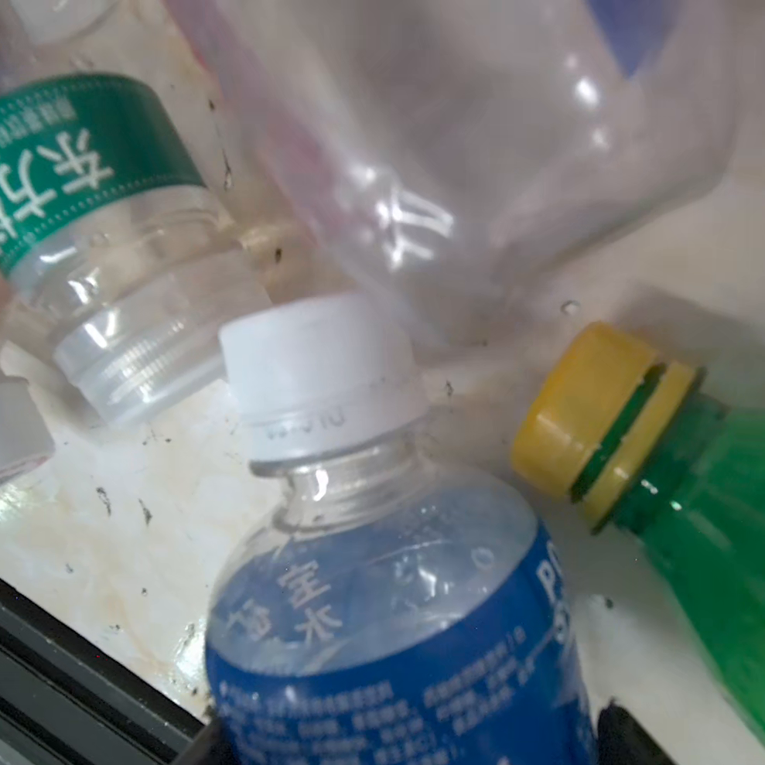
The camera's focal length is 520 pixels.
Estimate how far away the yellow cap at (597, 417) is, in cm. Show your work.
Real size: about 1.9 cm
Edge pixels: (544, 383), (649, 450)
Size in pixels = sqrt((649 - 544)^2 + (450 - 383)^2) = 125 px
Depth = focal length * real size / size in pixels = 520 * 1.9 / 125 = 7.9 cm
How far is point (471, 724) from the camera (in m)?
0.07
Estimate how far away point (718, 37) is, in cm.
8.7
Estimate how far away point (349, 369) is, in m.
0.08
